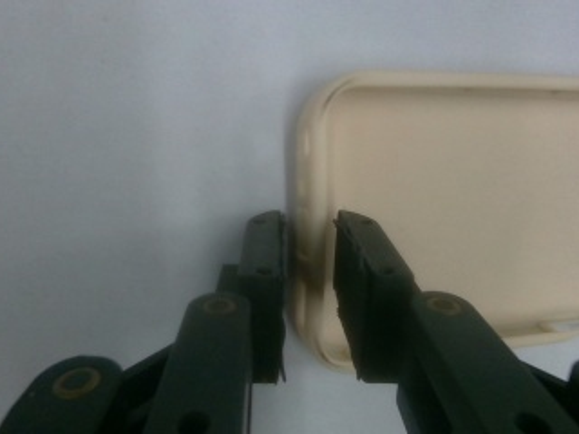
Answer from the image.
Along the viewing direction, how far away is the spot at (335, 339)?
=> 0.122 m
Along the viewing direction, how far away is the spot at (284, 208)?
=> 0.107 m
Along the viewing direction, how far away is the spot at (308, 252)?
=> 0.096 m
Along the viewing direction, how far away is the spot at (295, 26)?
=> 0.104 m
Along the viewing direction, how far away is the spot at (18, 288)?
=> 0.097 m
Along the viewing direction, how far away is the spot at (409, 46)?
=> 0.113 m
